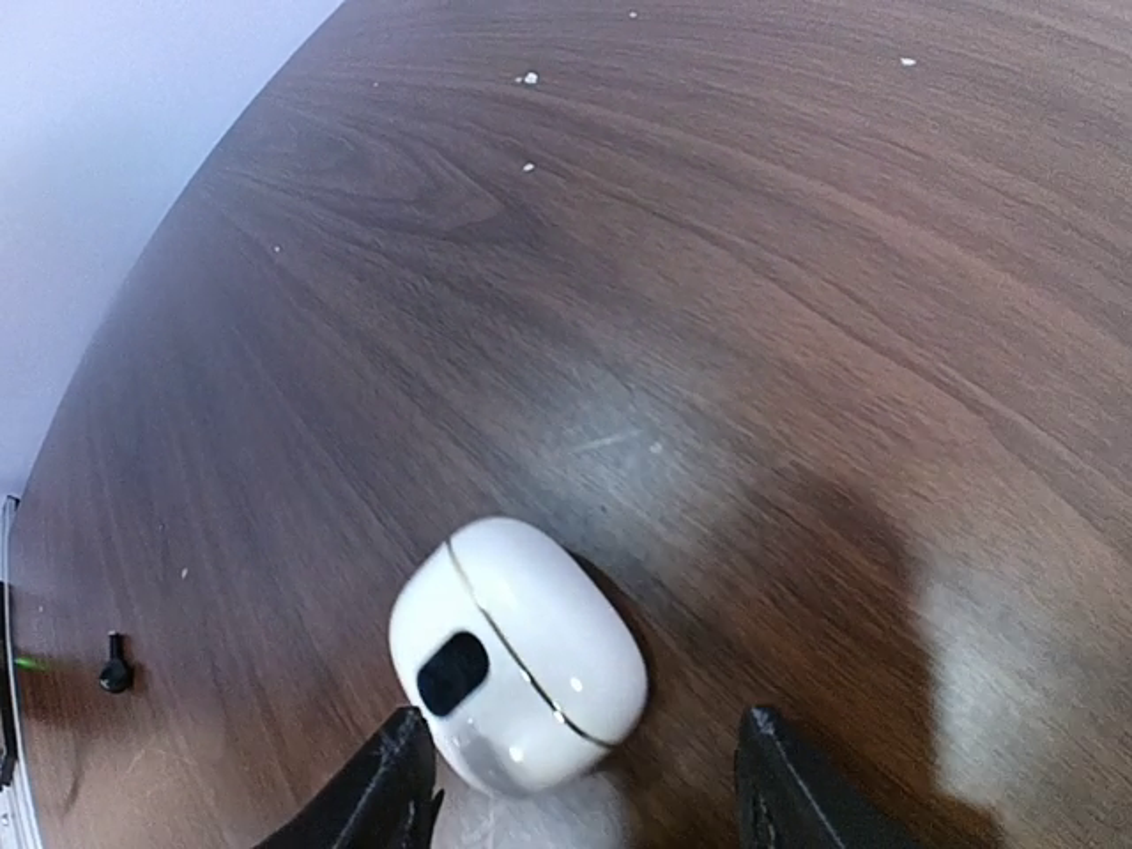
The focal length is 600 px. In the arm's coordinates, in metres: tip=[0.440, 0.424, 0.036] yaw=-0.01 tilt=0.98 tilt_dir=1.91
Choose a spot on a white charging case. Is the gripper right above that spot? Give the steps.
White charging case: at (520, 667)
Where the gripper would land: (584, 742)
Gap right in the picture ≈ -0.008 m
Gap up in the picture ≈ 0.013 m
Picture right, in the arm's axes = (cos(yaw), sin(yaw)) = (cos(-0.01), sin(-0.01)) = (1.000, -0.010)
Picture up, in the arm's axes = (-sin(yaw), cos(yaw)) = (0.010, 1.000)
Move = gap right × picture right + gap up × picture up = -0.008 × (1.000, -0.010) + 0.013 × (0.010, 1.000) = (-0.008, 0.013) m
New position = tip + move = (0.440, 0.424) + (-0.008, 0.013) = (0.432, 0.437) m
Length of the move = √((-0.008)² + 0.013²) = 0.015 m
Lined up (within 0.02 m)? 0.015 < 0.02, so yes
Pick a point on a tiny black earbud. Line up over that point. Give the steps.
Tiny black earbud: at (115, 680)
Where the gripper would land: (584, 742)
Gap right in the picture ≈ -0.233 m
Gap up in the picture ≈ -0.003 m
Picture right, in the arm's axes = (cos(yaw), sin(yaw)) = (cos(-0.01), sin(-0.01)) = (1.000, -0.010)
Picture up, in the arm's axes = (-sin(yaw), cos(yaw)) = (0.010, 1.000)
Move = gap right × picture right + gap up × picture up = -0.233 × (1.000, -0.010) + (-0.003) × (0.010, 1.000) = (-0.233, -0.001) m
New position = tip + move = (0.440, 0.424) + (-0.233, -0.001) = (0.207, 0.423) m
Length of the move = √((-0.233)² + (-0.001)²) = 0.233 m
Lined up already (within 0.02 m)? 0.233 ≥ 0.02, so no
